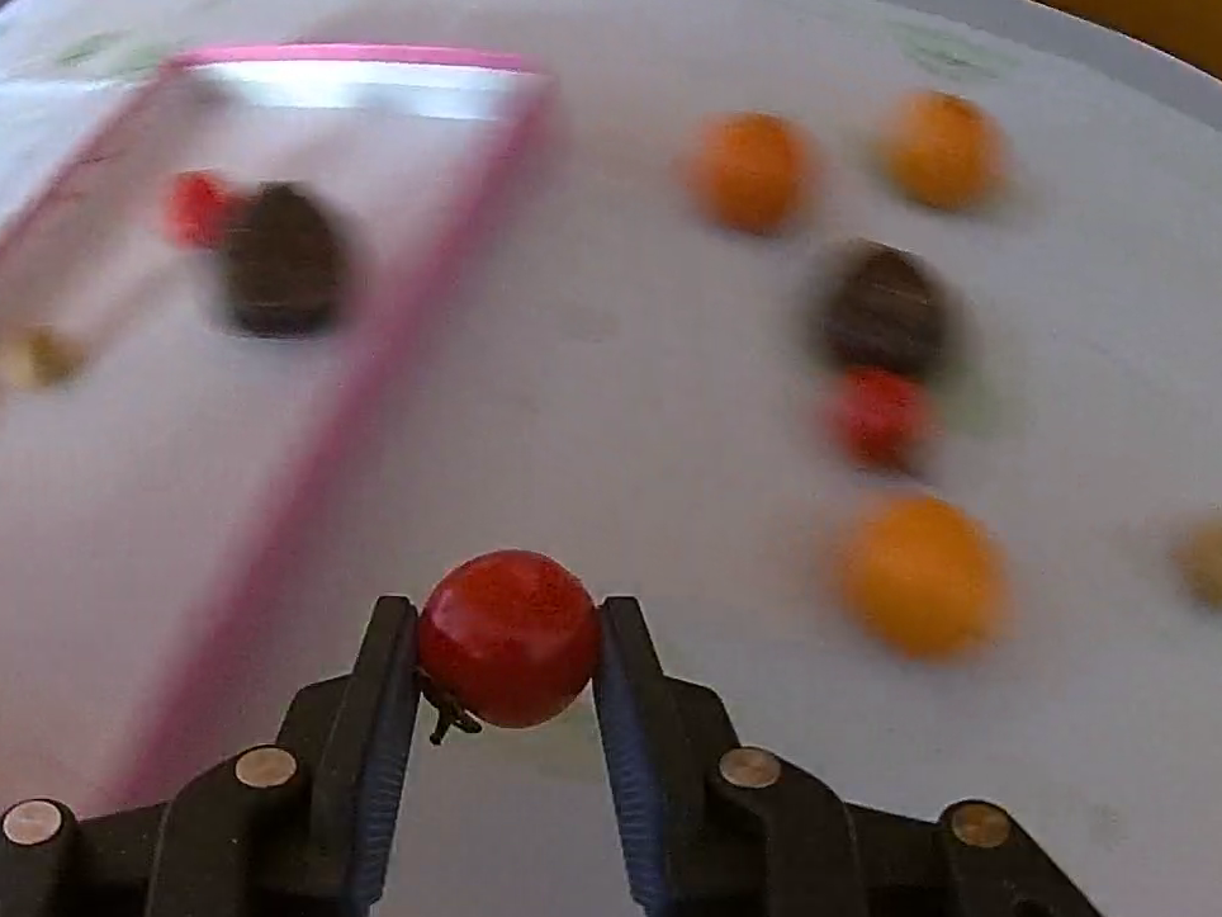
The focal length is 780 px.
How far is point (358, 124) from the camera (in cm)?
30.0
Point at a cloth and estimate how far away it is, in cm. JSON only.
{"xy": [1090, 794], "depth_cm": 13.3}
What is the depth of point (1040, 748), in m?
0.144
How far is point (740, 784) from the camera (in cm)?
7.7
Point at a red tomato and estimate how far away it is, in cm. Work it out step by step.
Position in the image: (507, 639)
Edges: (442, 576), (578, 694)
Apparent size = sqrt((578 - 442)^2 + (694 - 576)^2) = 180 px
True size ≈ 2.7 cm
Distance from the camera = focal length * true size / apparent size = 780 * 2.7 / 180 = 11.7 cm
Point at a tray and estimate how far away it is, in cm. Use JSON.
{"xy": [318, 464], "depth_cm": 20.2}
